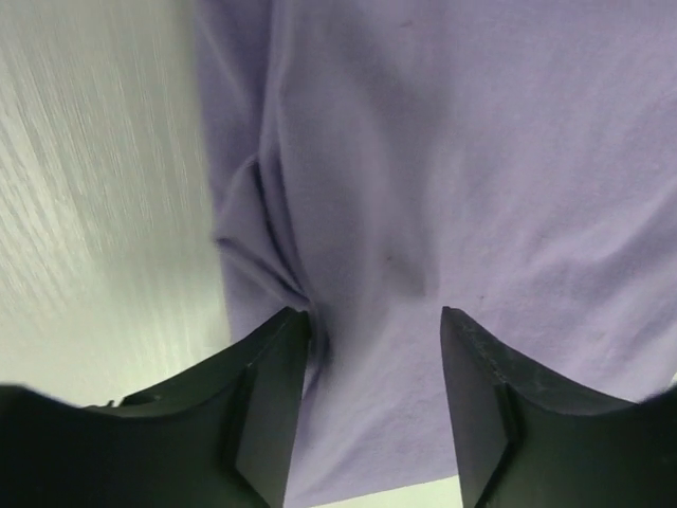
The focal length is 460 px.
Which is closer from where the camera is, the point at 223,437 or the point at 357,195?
the point at 223,437

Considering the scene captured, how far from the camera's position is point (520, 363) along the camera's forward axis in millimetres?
89

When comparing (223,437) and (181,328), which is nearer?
(223,437)

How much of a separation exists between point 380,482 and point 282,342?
0.506 ft

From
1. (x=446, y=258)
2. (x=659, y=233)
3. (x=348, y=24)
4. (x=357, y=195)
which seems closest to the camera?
(x=348, y=24)

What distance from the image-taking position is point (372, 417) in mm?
195

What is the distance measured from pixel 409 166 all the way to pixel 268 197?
43 millimetres

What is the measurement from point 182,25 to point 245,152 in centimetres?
3.3

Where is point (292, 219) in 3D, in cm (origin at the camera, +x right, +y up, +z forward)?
(-1.3, 1.0, 13.5)

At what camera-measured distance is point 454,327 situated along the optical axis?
11.6 cm

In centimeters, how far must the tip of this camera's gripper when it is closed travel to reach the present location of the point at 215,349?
6.4

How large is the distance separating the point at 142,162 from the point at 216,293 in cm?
5.1

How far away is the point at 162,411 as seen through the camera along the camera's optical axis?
6.1cm

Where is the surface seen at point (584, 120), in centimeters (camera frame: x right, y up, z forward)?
(8.3, 4.5, 14.6)

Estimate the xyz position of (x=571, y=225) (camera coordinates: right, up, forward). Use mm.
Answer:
(91, 11, 170)

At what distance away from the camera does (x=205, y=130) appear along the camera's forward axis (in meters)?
0.124

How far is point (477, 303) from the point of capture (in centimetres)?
18.0

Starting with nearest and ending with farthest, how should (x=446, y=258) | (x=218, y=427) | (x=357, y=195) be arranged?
(x=218, y=427) → (x=357, y=195) → (x=446, y=258)

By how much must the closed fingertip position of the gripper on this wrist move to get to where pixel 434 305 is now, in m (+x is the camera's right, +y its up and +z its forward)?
(0.026, -0.001, 0.025)

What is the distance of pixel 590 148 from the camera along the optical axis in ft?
0.500

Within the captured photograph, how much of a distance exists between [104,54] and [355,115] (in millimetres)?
61

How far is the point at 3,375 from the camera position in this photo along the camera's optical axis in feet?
0.508

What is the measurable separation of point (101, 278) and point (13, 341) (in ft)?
0.112

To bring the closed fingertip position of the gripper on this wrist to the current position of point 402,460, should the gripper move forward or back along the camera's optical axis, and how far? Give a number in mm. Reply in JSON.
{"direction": "forward", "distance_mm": 75}

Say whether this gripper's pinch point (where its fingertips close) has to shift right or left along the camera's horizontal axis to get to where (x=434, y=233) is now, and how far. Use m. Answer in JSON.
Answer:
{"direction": "right", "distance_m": 0.022}

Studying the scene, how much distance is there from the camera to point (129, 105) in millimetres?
119

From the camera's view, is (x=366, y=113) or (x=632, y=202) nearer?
(x=366, y=113)
